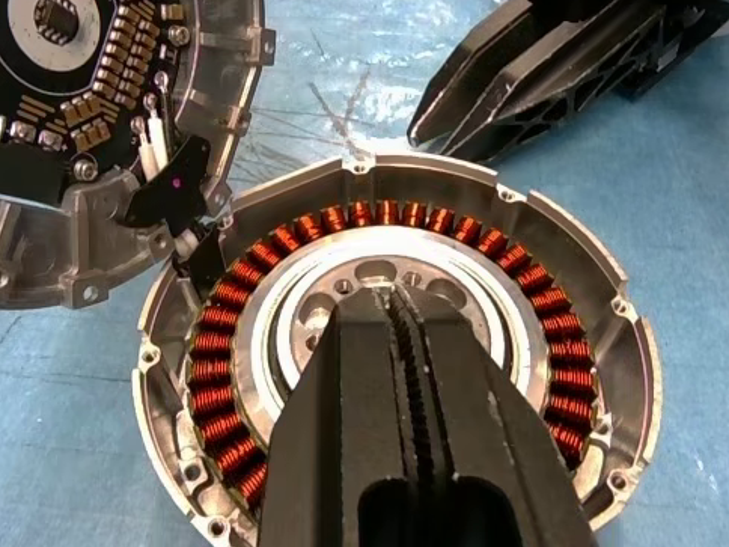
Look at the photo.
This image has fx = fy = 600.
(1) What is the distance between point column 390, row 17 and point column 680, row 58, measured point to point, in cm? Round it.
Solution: The real-world distance between point column 390, row 17 and point column 680, row 58 is approximately 11 centimeters.
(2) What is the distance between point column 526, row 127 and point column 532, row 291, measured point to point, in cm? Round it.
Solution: The real-world distance between point column 526, row 127 and point column 532, row 291 is approximately 7 centimeters.
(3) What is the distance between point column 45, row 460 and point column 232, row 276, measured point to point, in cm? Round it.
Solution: The real-world distance between point column 45, row 460 and point column 232, row 276 is approximately 6 centimeters.
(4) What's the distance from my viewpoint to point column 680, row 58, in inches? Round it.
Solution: From the viewpoint of this photo, point column 680, row 58 is 8 inches away.
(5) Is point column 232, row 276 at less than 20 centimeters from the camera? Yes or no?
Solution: Yes.
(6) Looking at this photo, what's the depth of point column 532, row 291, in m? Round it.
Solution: The camera is separated from point column 532, row 291 by 0.13 meters.
